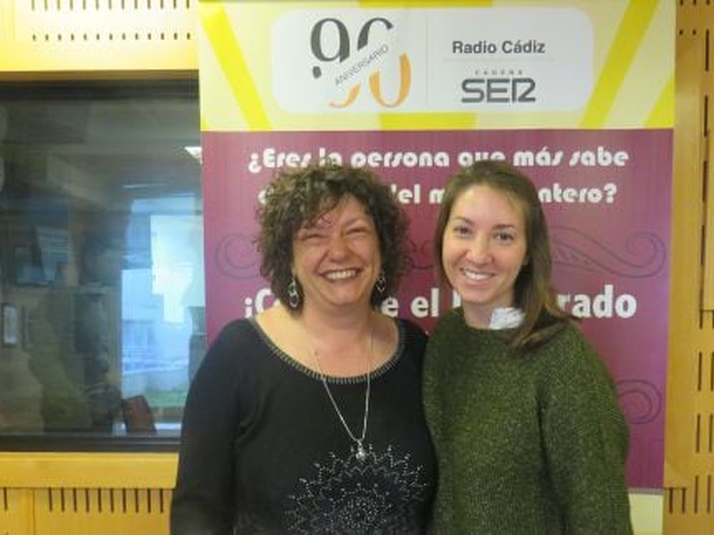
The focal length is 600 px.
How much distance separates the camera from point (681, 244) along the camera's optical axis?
6.04 ft

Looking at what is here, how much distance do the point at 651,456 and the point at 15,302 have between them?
2.21 m

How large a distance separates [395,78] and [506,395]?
3.38 ft

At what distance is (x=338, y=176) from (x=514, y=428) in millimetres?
600

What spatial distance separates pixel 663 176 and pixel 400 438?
111 cm

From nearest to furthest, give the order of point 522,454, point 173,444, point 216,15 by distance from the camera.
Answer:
point 522,454
point 216,15
point 173,444

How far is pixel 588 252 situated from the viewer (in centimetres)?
175

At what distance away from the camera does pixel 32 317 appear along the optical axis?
223cm

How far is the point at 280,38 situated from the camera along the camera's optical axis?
176cm

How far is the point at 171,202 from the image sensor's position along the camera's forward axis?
216 centimetres

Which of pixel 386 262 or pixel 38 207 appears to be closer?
pixel 386 262

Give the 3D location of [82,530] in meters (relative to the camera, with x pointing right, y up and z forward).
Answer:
(-0.93, -0.89, 2.08)

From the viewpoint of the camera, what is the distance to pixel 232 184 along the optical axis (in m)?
1.80

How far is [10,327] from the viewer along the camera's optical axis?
7.37ft

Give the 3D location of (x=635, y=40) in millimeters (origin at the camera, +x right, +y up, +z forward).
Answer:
(791, 644, 1686)

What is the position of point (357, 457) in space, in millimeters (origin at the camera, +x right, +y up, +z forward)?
(1, -379, 1200)

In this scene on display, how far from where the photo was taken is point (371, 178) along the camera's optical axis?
129 cm

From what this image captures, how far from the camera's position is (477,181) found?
1151 mm

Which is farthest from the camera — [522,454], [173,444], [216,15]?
[173,444]

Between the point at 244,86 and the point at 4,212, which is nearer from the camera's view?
the point at 244,86

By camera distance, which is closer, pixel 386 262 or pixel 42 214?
pixel 386 262

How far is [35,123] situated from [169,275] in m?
0.72

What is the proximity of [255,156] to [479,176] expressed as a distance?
838mm
